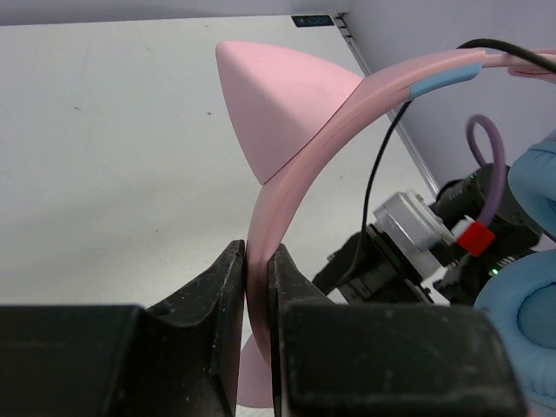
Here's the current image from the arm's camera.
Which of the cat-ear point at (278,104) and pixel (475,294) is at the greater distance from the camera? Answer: Pixel (475,294) is deeper.
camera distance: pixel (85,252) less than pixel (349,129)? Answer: No
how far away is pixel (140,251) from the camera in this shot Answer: It's 48 cm away.
